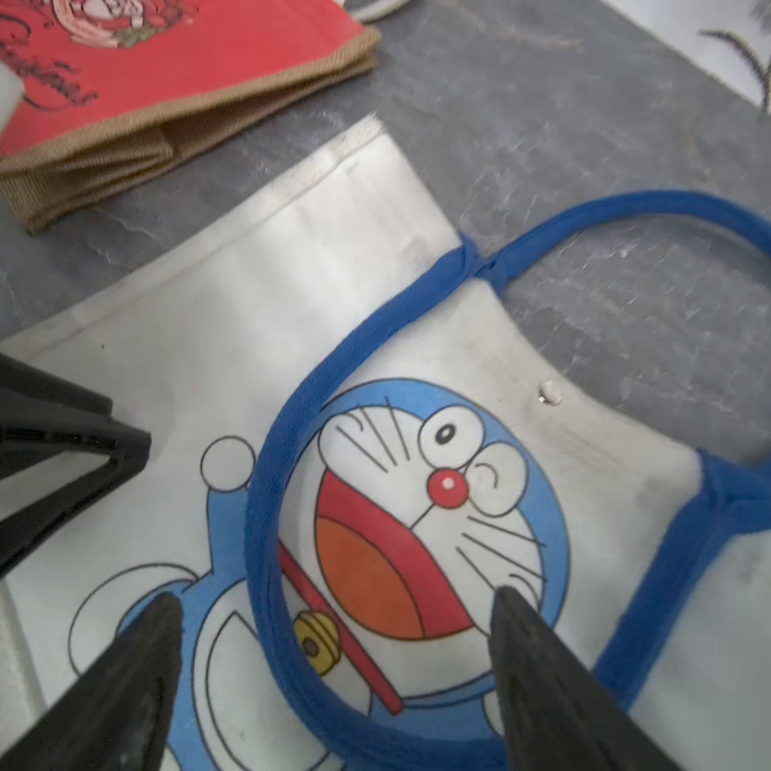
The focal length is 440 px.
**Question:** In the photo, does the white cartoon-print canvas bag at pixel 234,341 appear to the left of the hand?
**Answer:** Yes

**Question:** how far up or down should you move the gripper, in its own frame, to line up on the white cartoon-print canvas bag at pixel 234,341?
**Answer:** Up: 0.5 cm

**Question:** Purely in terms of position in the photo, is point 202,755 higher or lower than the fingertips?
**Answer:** Lower

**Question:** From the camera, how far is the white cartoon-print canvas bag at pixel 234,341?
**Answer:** 21.2 cm

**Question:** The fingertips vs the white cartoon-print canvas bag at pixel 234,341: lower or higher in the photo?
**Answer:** Lower

